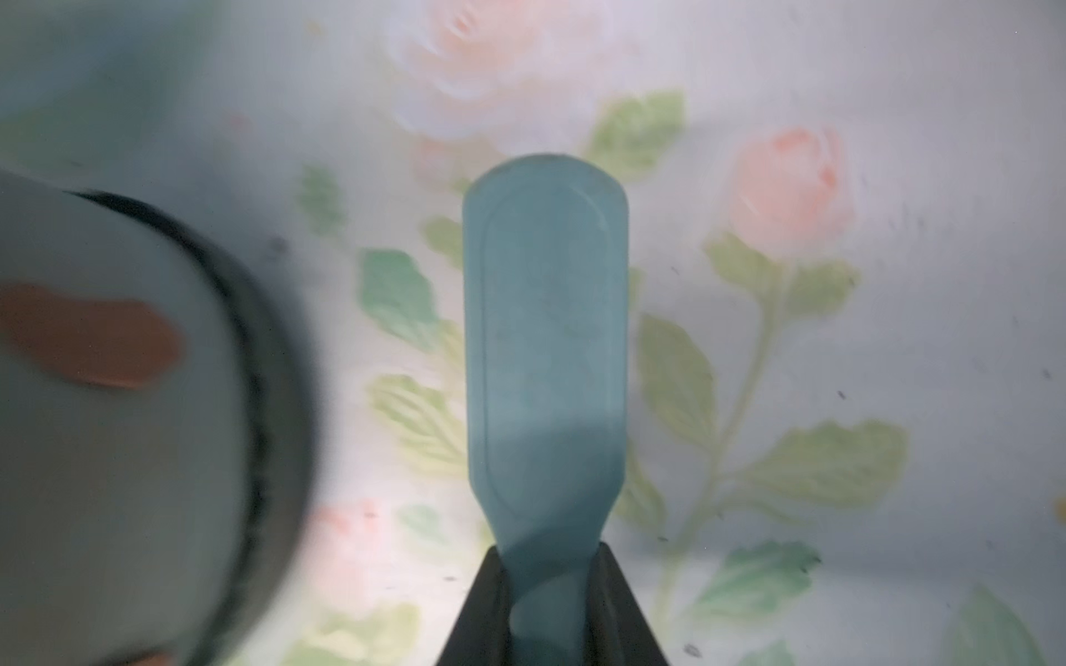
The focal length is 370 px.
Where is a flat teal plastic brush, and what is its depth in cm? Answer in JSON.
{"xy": [544, 323], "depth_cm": 7.4}
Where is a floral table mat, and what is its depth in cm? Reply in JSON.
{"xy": [806, 145], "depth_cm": 15.0}
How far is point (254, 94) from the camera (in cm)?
20.3
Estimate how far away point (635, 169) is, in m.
0.16
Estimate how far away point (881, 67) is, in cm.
14.8
